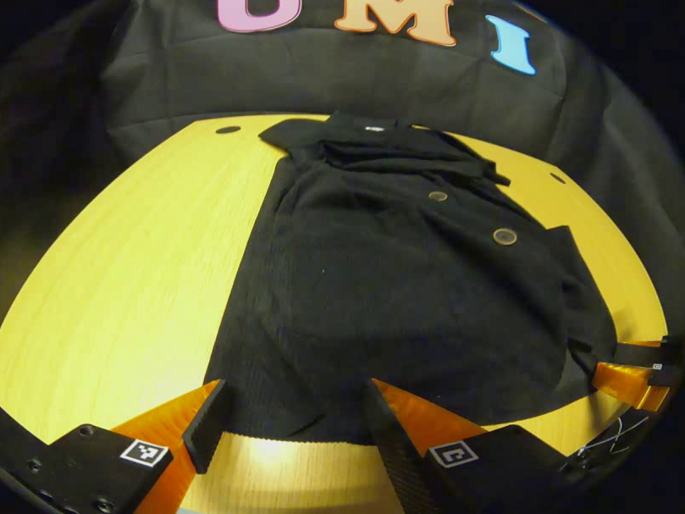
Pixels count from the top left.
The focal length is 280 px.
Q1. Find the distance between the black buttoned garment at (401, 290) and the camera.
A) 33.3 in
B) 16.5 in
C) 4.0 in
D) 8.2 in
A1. D)

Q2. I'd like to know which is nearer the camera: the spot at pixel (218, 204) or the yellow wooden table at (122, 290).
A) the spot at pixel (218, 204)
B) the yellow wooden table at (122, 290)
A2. B)

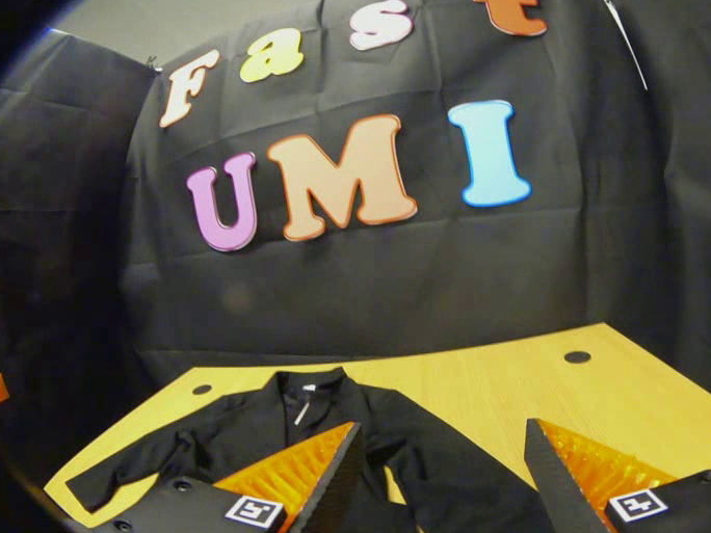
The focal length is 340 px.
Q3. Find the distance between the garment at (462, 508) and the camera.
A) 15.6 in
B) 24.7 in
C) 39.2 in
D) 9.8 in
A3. D)

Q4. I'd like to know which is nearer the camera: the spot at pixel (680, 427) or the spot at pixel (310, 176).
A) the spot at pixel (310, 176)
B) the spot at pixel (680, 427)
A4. B)

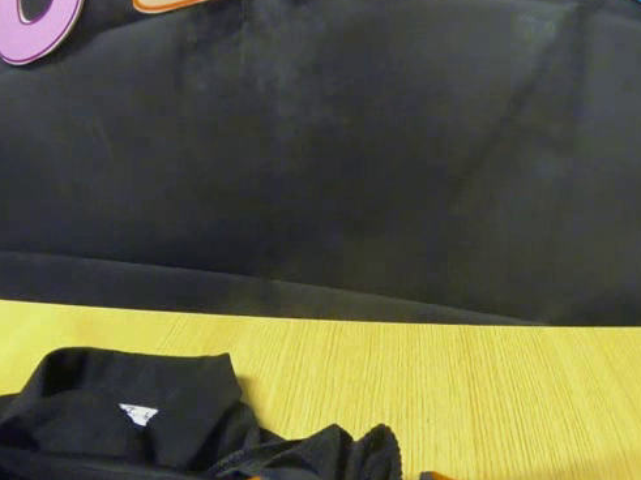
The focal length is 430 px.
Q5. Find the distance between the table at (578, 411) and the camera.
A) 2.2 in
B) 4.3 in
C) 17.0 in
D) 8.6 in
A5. D)

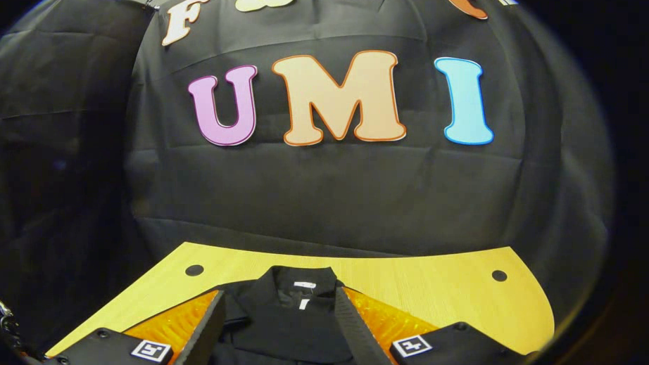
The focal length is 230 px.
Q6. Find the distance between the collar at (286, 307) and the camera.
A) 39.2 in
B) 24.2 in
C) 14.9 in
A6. C)

